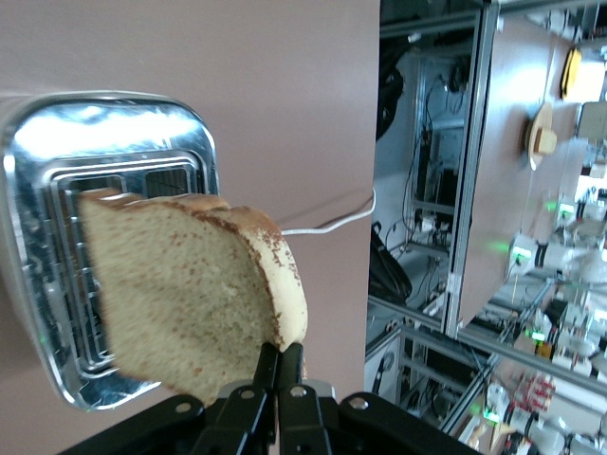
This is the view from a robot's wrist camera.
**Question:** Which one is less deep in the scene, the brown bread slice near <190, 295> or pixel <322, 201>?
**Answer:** the brown bread slice near <190, 295>

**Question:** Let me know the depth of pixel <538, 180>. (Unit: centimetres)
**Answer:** 194.5 cm

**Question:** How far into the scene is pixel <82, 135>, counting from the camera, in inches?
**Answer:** 9.3 in

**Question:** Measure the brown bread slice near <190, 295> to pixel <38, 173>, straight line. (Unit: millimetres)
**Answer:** 139 mm

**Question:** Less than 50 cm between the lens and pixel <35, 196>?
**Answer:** yes

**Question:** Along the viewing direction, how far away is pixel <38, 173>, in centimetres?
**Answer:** 22.6 cm

